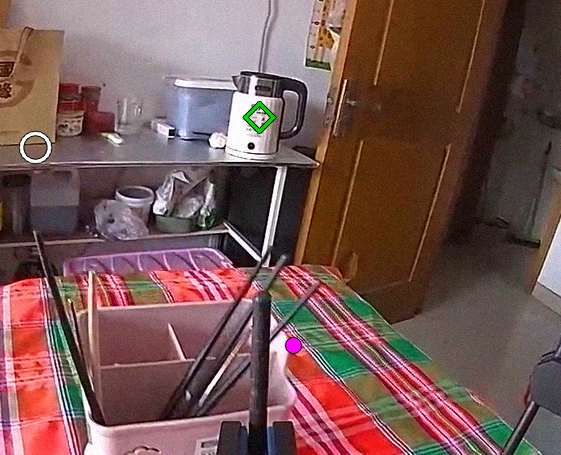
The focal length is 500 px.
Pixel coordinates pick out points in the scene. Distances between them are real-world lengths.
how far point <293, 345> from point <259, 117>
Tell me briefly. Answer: distance from point <293, 345> to point <259, 117> is roughly 3 feet
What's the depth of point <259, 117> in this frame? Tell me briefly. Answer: The camera sees point <259, 117> at a depth of 4 feet.
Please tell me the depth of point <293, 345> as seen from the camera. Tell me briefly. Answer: Measured from the camera, point <293, 345> is 2 feet away.
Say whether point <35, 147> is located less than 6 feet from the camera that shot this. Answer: Yes
